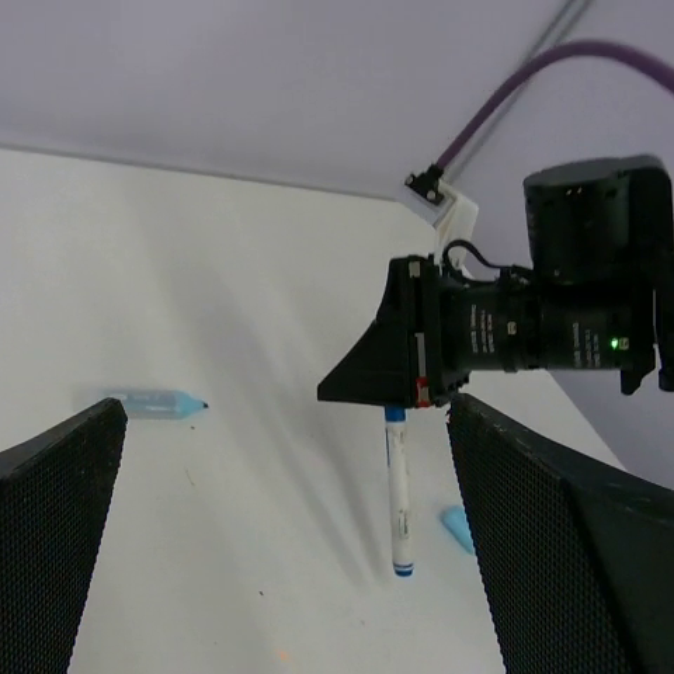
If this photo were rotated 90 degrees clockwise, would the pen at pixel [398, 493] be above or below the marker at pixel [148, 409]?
below
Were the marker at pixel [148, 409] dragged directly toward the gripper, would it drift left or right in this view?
right
